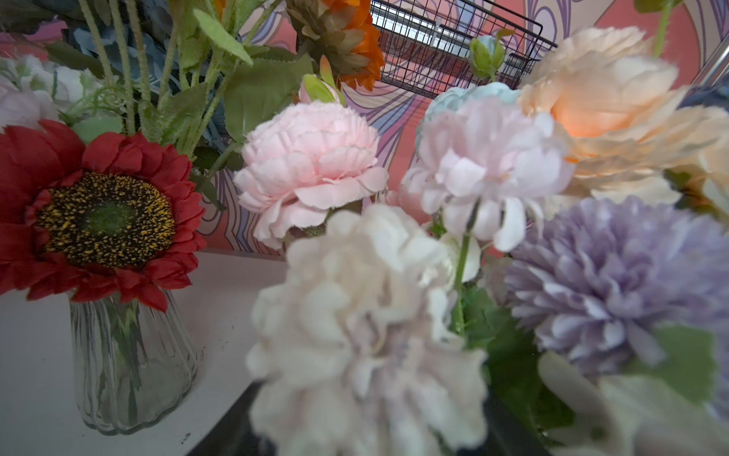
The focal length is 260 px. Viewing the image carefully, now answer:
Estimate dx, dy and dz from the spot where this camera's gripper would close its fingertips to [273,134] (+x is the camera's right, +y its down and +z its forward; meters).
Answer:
(-0.035, -0.083, 0.003)

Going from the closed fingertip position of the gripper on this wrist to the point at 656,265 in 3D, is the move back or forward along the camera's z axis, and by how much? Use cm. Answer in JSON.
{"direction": "back", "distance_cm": 2.3}

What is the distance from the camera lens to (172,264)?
14.2cm

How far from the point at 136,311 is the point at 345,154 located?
26.2cm

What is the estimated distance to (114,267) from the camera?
131mm

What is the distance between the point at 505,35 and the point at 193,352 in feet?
2.07

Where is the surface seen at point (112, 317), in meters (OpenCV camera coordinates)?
(-0.223, 0.077, 0.223)

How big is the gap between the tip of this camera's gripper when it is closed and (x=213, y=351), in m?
0.37

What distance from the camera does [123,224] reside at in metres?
0.14

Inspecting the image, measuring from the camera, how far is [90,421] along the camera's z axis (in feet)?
0.86

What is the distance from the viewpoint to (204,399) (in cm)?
31.7

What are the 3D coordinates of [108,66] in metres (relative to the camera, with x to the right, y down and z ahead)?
(-0.163, -0.092, 0.160)

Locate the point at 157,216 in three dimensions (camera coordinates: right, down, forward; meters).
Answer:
(-0.125, -0.004, 0.151)

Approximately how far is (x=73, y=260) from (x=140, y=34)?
11.1cm

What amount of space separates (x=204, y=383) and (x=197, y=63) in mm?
349

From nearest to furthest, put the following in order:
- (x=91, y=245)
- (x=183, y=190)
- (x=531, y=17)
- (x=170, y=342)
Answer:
(x=91, y=245) < (x=183, y=190) < (x=170, y=342) < (x=531, y=17)

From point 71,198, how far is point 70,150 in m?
0.02

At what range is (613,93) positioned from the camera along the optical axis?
0.299 ft

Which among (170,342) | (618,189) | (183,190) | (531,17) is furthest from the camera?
(531,17)

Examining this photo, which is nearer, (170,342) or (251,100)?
(251,100)

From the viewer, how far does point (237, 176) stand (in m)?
0.10

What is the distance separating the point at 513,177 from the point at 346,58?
0.17 meters

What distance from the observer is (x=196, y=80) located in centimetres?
17.7

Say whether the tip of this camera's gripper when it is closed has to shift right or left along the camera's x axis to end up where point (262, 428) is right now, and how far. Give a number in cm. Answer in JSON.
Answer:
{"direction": "left", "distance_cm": 2.1}

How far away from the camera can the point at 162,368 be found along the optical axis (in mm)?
277

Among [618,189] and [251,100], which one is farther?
[251,100]

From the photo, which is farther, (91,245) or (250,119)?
(250,119)
